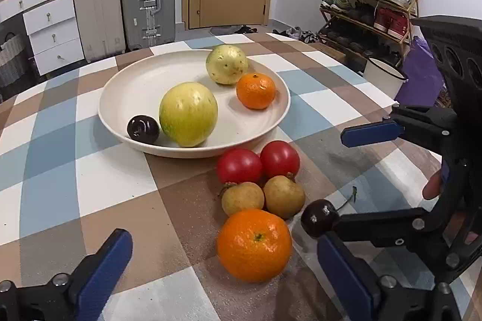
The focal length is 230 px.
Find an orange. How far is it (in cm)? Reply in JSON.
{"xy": [253, 239], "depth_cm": 13.3}
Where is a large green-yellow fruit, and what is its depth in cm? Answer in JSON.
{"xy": [189, 106], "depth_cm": 19.3}
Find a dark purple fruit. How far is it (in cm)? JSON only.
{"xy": [143, 128], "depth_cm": 20.9}
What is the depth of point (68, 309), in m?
0.050
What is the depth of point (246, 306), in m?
0.138
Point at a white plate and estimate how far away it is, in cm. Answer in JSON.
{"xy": [137, 89], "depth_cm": 29.7}
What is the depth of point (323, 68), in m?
0.411
